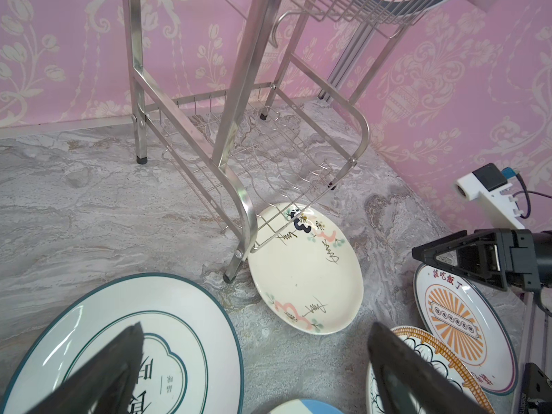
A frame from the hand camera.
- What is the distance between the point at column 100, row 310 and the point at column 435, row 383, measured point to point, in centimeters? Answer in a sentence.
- The straight-line distance between the point at column 100, row 310 and the point at column 435, row 383 is 28.5cm.
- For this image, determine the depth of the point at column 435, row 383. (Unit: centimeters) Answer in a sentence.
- From where the picture was taken, the point at column 435, row 383 is about 6.9cm away.
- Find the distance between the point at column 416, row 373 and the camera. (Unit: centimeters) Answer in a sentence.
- The point at column 416, row 373 is at a depth of 7.4cm.
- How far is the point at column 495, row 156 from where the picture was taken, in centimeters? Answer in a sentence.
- The point at column 495, row 156 has a depth from the camera of 59.2cm.
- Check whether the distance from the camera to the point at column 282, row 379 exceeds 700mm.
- Nope.
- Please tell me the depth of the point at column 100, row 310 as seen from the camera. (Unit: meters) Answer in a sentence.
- The camera sees the point at column 100, row 310 at a depth of 0.230m.
